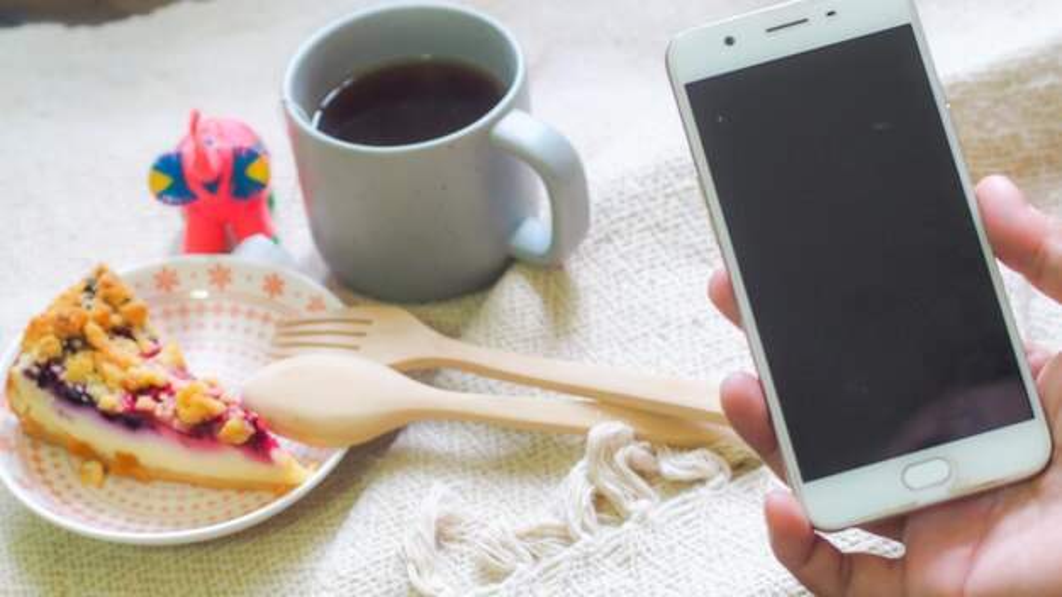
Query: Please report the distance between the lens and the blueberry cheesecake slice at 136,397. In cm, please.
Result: about 61.8 cm
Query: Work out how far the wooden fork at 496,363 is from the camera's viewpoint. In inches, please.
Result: about 25.3 in
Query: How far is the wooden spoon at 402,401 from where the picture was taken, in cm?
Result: about 62.7 cm
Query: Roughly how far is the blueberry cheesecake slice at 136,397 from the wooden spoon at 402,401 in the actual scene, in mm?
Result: about 88 mm
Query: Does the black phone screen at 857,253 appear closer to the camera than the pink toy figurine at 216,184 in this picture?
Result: yes
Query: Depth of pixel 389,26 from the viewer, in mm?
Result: about 682 mm
